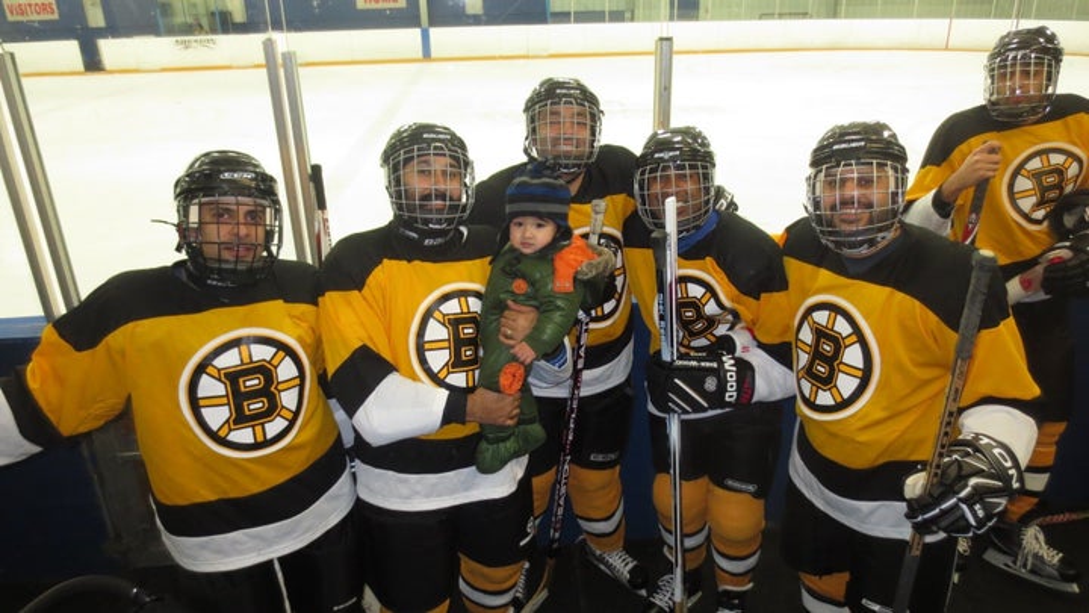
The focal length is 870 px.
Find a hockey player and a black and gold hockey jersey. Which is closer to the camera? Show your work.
Hockey player: at (610, 318), depth ≈ 254.5 cm
Black and gold hockey jersey: at (884, 365), depth ≈ 194.8 cm
Depths: 194.8 < 254.5
Closer: black and gold hockey jersey
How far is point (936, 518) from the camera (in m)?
1.714
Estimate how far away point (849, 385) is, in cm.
200.0
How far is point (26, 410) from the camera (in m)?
1.903
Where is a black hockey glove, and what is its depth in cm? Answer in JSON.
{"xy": [965, 488], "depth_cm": 168.7}
